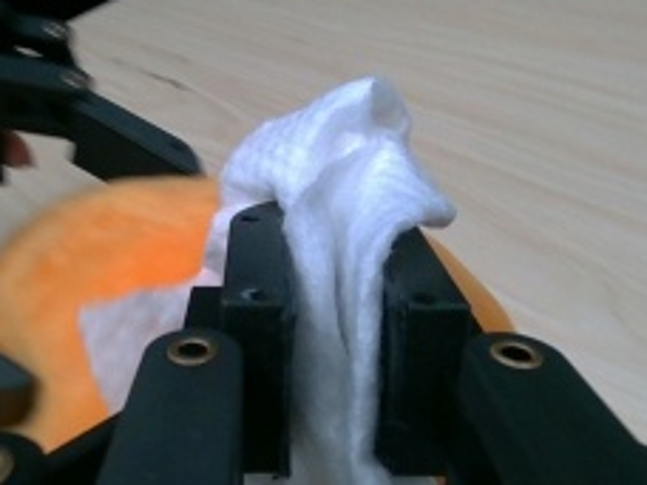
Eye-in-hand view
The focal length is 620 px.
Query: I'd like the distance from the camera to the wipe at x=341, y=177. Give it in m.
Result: It's 0.093 m away.
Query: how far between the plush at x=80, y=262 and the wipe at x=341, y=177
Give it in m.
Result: The distance is about 0.051 m.
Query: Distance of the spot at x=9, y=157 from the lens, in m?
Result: 0.181 m, roughly.
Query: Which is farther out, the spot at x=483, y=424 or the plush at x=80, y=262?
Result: My answer is the plush at x=80, y=262.
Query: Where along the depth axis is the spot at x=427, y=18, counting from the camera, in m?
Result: It's 0.397 m away.
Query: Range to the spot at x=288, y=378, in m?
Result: The spot at x=288, y=378 sits about 0.078 m away.
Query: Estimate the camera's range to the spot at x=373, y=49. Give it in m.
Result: 0.376 m, roughly.
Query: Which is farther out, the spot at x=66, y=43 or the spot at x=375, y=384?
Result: The spot at x=66, y=43 is further away.
